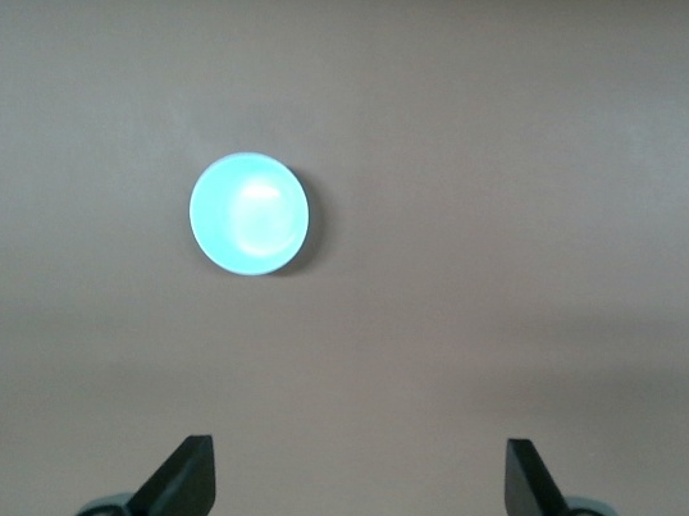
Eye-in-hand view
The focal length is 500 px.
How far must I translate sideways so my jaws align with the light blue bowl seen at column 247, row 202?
left by 14.4 cm
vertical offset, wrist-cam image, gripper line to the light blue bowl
up by 8.8 cm
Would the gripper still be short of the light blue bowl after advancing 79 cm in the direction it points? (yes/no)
no
